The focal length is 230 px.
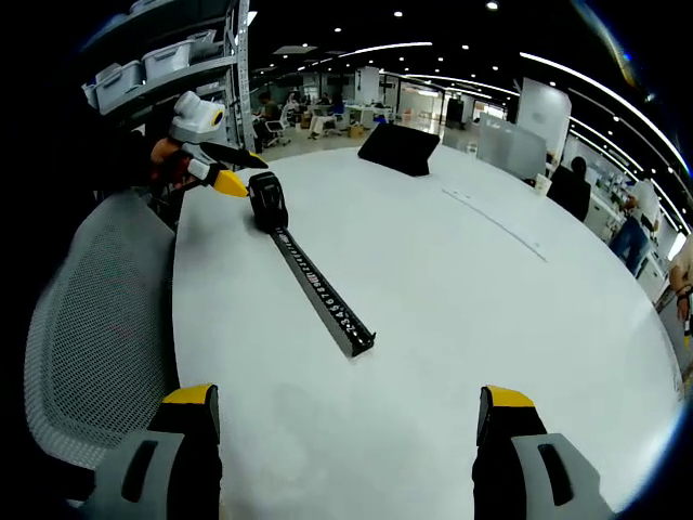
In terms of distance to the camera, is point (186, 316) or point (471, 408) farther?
point (186, 316)

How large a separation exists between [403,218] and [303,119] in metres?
4.880

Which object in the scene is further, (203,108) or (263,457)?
(203,108)

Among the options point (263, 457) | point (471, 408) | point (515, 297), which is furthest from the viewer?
point (515, 297)

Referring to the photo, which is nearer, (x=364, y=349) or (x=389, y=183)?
(x=364, y=349)

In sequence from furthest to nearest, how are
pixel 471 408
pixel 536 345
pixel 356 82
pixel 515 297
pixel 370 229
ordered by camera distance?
pixel 356 82 → pixel 370 229 → pixel 515 297 → pixel 536 345 → pixel 471 408

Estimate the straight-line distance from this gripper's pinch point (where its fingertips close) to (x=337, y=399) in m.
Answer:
0.057

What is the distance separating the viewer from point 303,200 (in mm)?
396

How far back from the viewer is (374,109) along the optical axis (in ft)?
11.958

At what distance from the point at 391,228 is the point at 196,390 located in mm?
307

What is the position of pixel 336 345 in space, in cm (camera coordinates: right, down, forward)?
(-1.1, 6.4, 20.1)

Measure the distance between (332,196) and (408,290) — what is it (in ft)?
0.800

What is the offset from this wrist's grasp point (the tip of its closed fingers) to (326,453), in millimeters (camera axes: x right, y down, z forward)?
(-21, 72, 8)

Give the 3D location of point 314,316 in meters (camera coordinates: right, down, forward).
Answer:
(-0.034, 0.042, 0.222)

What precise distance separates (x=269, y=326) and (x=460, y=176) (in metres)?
0.569

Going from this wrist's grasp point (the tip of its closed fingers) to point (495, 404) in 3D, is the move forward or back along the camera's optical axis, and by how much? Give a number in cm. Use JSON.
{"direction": "back", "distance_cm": 4.9}

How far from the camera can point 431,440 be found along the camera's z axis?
0.451 feet

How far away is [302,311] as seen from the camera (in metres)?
0.227

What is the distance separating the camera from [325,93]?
4.260 m

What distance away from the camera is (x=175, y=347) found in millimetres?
186

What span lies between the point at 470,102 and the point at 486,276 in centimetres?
587.9

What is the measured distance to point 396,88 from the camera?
4.134 m

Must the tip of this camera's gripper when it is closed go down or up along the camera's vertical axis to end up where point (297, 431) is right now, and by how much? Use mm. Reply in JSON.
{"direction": "down", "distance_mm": 60}

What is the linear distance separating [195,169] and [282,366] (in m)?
0.268

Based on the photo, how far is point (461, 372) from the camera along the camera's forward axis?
17.8cm

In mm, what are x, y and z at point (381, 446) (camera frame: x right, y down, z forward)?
(25, 131, 137)

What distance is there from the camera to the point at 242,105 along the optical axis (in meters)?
0.834
